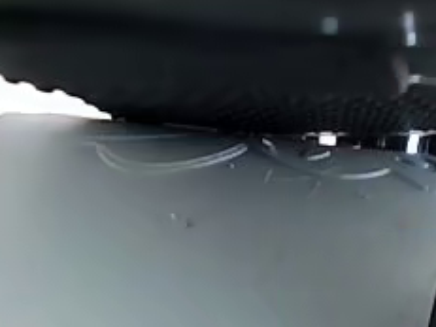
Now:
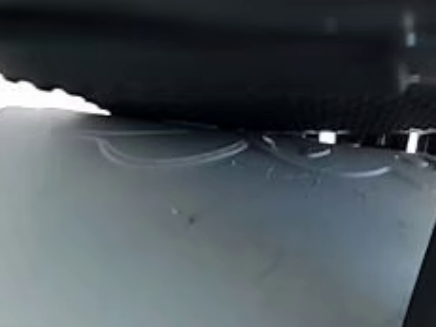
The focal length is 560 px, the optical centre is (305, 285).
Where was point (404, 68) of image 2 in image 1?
on the gripper
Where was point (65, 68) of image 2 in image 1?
on the gripper
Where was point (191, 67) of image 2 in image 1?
on the gripper
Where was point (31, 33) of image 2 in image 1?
on the gripper
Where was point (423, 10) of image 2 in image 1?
on the gripper
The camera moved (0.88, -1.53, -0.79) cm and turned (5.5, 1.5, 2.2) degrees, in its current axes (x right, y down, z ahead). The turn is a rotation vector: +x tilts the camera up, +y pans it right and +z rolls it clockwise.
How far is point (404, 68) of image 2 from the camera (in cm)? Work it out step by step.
In image 1: it moves with the camera, so can't triangulate
Estimated depth ≈ 5.7 cm
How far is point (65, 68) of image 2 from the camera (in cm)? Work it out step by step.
In image 1: it moves with the camera, so can't triangulate
Estimated depth ≈ 6.2 cm
